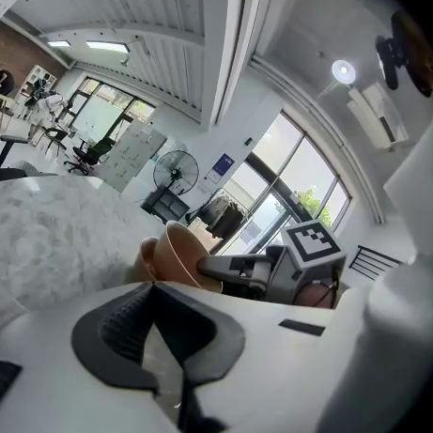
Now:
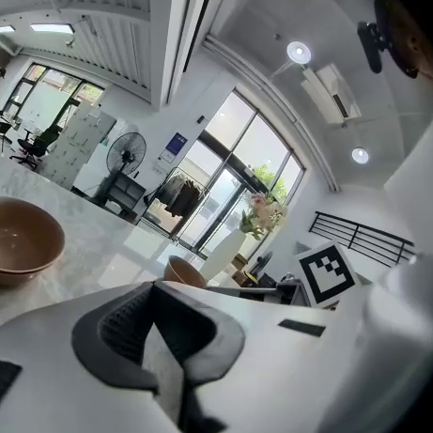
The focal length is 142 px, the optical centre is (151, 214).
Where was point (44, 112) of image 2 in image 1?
[98, 124]
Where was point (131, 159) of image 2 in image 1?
[179, 177]
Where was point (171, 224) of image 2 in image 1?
[209, 245]
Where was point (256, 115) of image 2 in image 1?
[304, 138]
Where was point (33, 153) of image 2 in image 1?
[86, 161]
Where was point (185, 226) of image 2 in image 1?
[224, 249]
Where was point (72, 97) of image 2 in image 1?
[124, 112]
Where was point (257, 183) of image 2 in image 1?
[302, 211]
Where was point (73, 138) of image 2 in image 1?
[125, 152]
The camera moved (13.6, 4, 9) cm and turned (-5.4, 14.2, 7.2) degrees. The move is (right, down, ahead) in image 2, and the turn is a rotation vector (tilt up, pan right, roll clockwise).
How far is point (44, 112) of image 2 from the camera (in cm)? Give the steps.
In image 1: (98, 124)
Lens distortion: too large to triangulate
Depth: about 290.9 cm
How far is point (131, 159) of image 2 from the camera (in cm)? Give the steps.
In image 1: (179, 177)
Lens distortion: small
Without the rotation = (179, 177) rotated by (5.4, -14.2, -7.2) degrees = (138, 162)
Disparity in x = 138 - 131 = 7 px, too small to triangulate
Depth: about 225.1 cm
